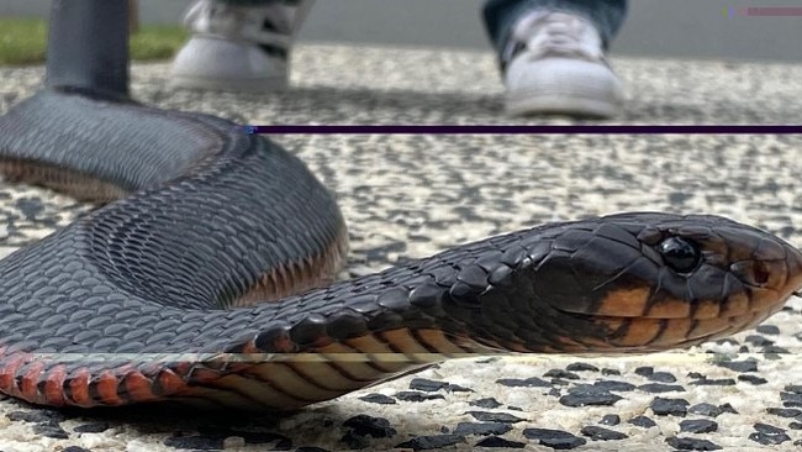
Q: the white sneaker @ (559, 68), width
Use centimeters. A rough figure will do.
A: 10 cm
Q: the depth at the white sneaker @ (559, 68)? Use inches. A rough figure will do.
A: 80 in
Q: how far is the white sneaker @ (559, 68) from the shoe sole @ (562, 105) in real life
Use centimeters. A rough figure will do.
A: 4 cm
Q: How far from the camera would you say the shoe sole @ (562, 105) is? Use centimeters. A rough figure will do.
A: 200 cm
